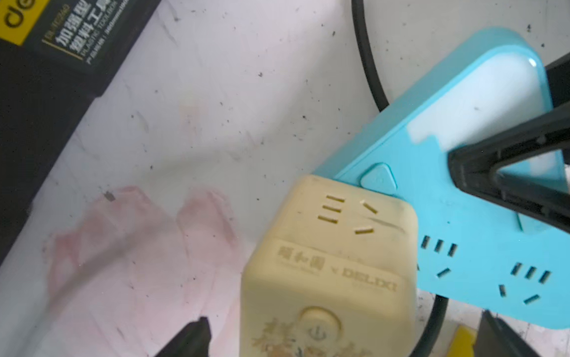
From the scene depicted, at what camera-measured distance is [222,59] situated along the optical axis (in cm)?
20.8

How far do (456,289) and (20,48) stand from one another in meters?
0.21

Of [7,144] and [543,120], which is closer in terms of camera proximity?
[543,120]

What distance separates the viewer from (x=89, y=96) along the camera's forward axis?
201mm

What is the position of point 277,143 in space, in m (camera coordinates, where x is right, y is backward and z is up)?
(-0.003, -0.205, 0.020)

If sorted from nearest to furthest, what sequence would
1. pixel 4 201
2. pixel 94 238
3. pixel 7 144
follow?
pixel 7 144
pixel 4 201
pixel 94 238

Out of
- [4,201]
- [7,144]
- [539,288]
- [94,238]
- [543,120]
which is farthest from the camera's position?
[94,238]

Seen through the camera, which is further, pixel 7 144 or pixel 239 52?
pixel 239 52

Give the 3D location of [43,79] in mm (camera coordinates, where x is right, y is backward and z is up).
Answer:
(-105, -168, 42)

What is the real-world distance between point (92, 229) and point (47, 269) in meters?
0.03

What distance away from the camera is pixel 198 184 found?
21.0 cm

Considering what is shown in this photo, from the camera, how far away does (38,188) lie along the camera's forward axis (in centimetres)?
21.3

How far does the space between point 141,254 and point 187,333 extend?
0.13 meters

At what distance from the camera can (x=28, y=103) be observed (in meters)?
0.17

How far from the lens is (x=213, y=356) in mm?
210

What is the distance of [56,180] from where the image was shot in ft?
0.72

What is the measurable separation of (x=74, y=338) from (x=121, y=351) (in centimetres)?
2.7

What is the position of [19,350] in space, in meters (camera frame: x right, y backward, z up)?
(-0.142, -0.222, -0.087)

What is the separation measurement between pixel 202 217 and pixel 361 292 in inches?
5.11

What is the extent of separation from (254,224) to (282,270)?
0.329ft

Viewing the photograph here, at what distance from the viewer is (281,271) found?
0.354ft

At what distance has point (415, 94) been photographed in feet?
0.42
